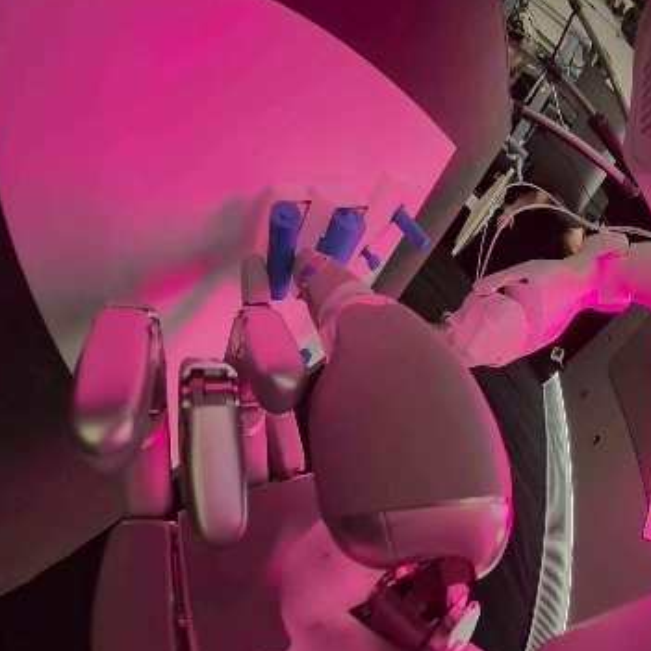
the depth at the spot at pixel [193, 293], in millimetres? Just the number.
Answer: 125
Please tell me the depth of the spot at pixel [373, 149] as seen from the camera. In millimetres, please. Just the number.
Answer: 161
Is it more than 200 mm from the camera to the spot at pixel [234, 199]? Reply YES or NO.
Answer: NO
Looking from the camera, how much further away is the spot at pixel [460, 114] than the spot at pixel [128, 266], in millimetres? Just the number.
Answer: 143
The spot at pixel [357, 191] or the spot at pixel [251, 199], farther from camera?
Answer: spot at pixel [357, 191]
How much is the distance from the spot at pixel [460, 114] to the spot at pixel [251, 199], in millimetres? Just the number.
Answer: 266
